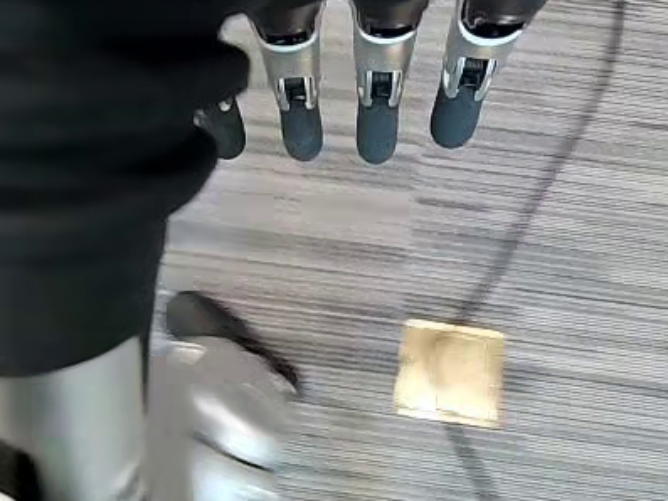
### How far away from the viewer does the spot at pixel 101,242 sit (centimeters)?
Close to 6.5 centimetres.

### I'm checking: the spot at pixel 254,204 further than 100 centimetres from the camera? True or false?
False.

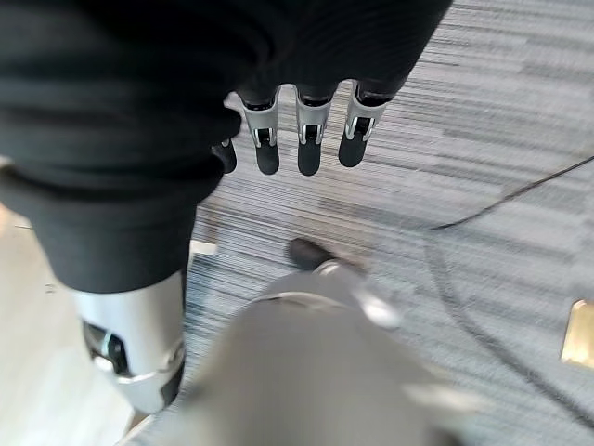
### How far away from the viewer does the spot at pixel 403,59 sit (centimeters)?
Close to 8.9 centimetres.

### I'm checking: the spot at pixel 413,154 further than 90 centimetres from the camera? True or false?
False.

